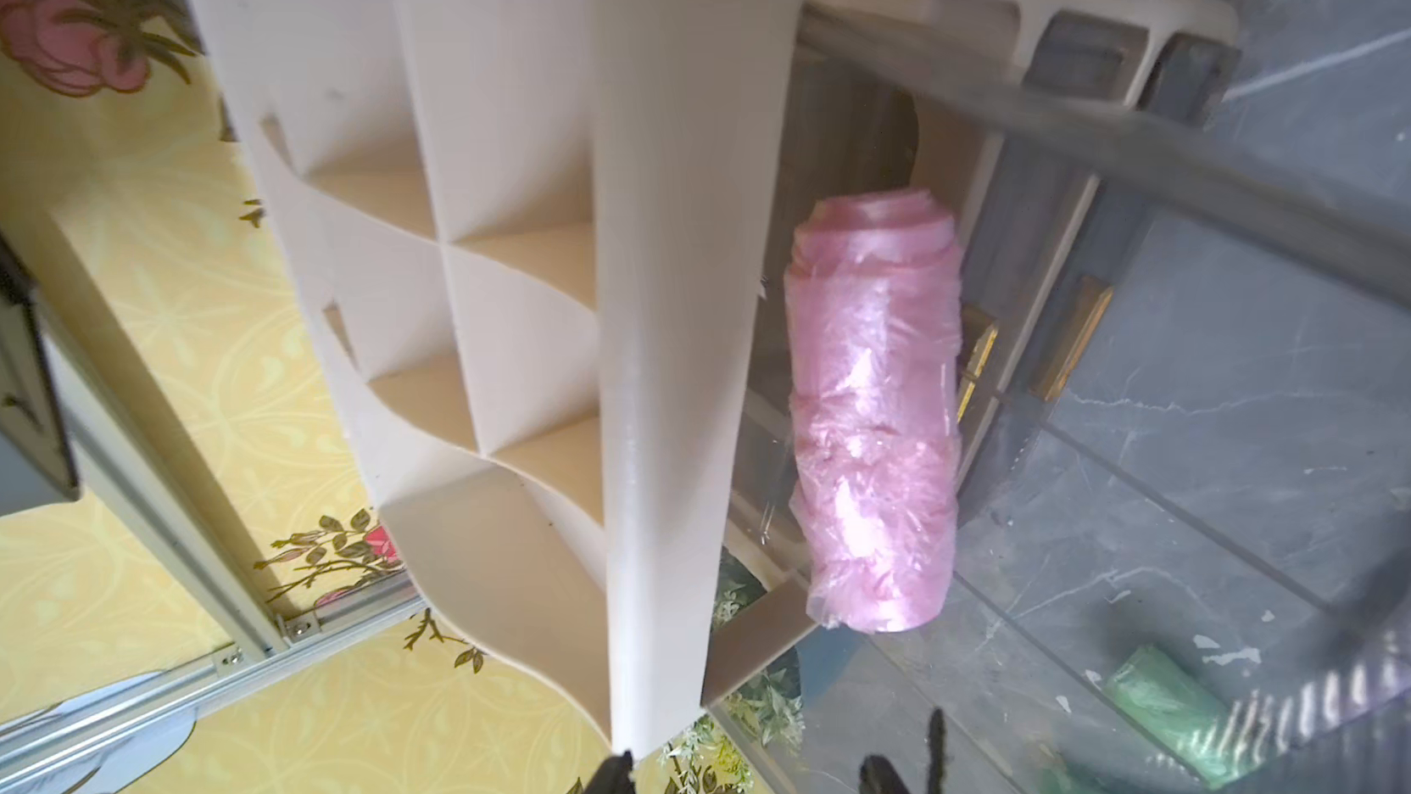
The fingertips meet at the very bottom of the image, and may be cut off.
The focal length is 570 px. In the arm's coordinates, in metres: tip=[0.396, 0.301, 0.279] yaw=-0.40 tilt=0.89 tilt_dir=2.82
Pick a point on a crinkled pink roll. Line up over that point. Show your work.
Crinkled pink roll: at (873, 408)
Where the gripper would land: (1230, 380)
Gap right in the picture ≈ -0.029 m
Gap up in the picture ≈ 0.035 m (as if seen from straight overhead; perspective puts the point's pixel below the landing spot)
Picture right, in the arm's axes = (cos(yaw), sin(yaw)) = (cos(-0.40), sin(-0.40)) = (0.921, -0.389)
Picture up, in the arm's axes = (-sin(yaw), cos(yaw)) = (0.389, 0.921)
Move = gap right × picture right + gap up × picture up = -0.029 × (0.921, -0.389) + 0.035 × (0.389, 0.921) = (-0.013, 0.044) m
Target = tip + move = (0.396, 0.301) + (-0.013, 0.044) = (0.383, 0.345) m
Distance to move = √((-0.013)² + 0.044²) = 0.046 m
Already lined up (within 0.02 m)? 0.046 ≥ 0.02, so no
